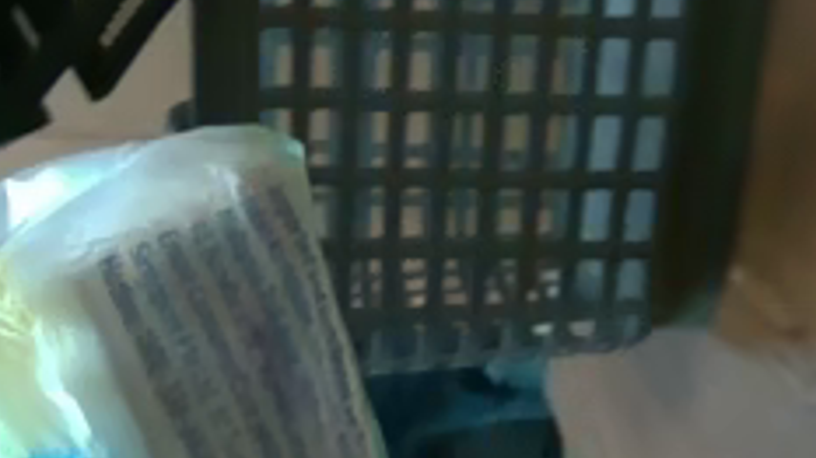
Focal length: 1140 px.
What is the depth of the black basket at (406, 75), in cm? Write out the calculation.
Actual size: about 27.0 cm
Opposite edges: (197, 75), (754, 75)
Size in pixels = 754 - 197 = 557 px
Distance from the camera = focal length * actual size / size in pixels = 1140 * 27.0 / 557 = 55.3 cm
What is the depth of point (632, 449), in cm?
75.1
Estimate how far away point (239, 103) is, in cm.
52.4
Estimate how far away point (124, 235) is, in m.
0.075
